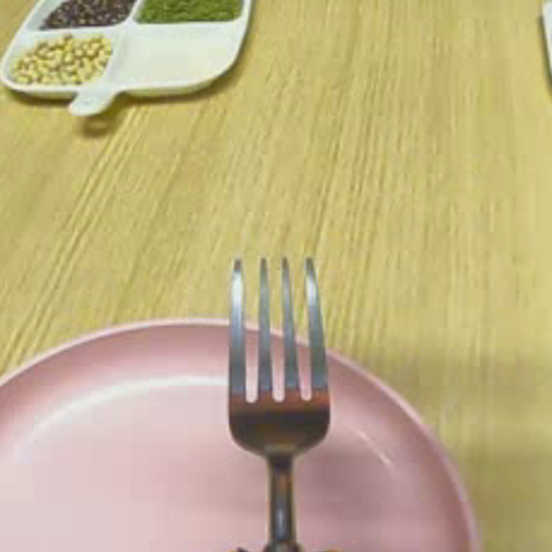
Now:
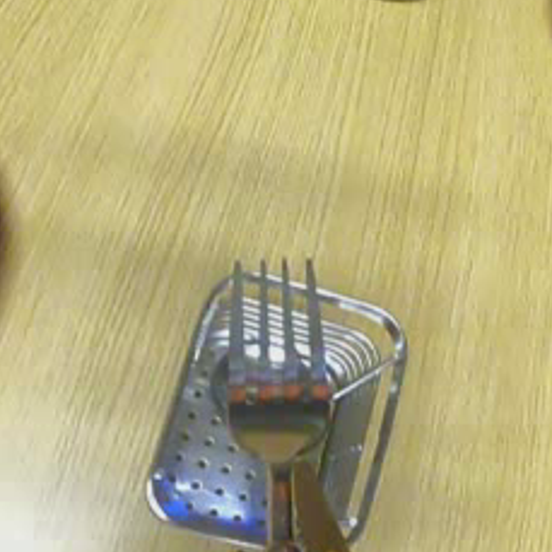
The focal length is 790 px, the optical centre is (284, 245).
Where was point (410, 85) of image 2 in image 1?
out of view
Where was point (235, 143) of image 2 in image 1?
out of view
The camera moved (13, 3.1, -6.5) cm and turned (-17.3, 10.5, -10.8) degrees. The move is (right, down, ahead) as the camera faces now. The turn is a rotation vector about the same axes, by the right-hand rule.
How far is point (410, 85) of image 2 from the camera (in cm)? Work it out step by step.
In image 1: out of view, so can't triangulate
Estimated depth ≈ 44.4 cm
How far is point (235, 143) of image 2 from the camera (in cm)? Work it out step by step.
In image 1: out of view, so can't triangulate
Estimated depth ≈ 40.6 cm
